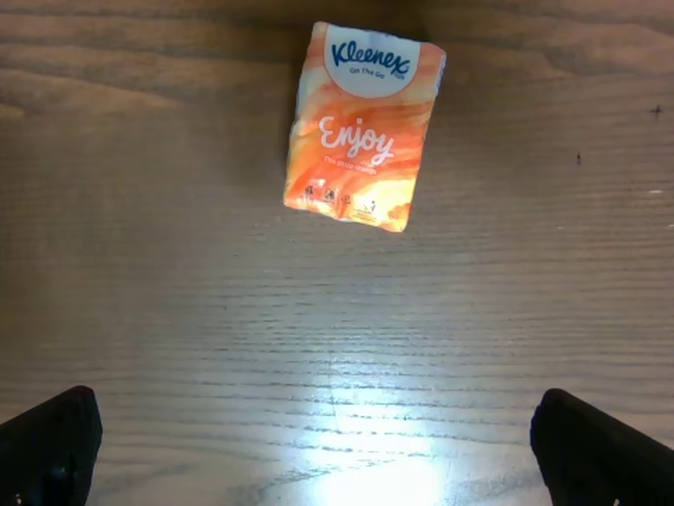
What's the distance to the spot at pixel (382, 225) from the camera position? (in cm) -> 18.6 centimetres
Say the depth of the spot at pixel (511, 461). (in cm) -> 23.2 centimetres
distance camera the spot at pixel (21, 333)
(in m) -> 0.223 metres
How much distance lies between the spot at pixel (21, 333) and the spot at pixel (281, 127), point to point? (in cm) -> 16.8 centimetres
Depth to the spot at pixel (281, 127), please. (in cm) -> 20.7 centimetres
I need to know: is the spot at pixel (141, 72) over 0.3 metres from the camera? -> no
